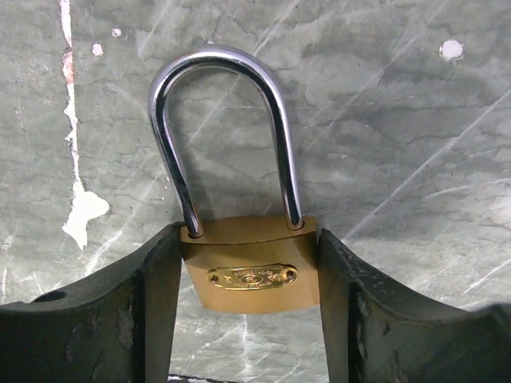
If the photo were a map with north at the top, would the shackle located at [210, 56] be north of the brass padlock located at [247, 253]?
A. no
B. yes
B. yes
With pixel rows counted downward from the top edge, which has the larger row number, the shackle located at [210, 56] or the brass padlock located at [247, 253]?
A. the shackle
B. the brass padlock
B. the brass padlock
